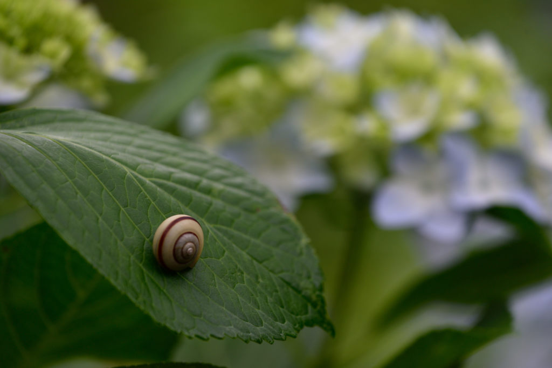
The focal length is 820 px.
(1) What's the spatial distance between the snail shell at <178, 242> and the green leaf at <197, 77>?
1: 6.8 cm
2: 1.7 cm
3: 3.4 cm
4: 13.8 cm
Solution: 4
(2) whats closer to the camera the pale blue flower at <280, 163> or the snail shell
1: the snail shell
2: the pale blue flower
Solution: 1
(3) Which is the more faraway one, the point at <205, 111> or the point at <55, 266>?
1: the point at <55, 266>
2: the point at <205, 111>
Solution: 2
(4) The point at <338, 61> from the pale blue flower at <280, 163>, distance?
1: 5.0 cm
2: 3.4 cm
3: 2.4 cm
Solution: 1
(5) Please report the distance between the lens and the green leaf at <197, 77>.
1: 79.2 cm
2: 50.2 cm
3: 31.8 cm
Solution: 3
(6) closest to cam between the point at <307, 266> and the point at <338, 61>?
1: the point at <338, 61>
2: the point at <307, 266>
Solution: 2
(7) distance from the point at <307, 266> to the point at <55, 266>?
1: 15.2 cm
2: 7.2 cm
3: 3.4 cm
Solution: 2
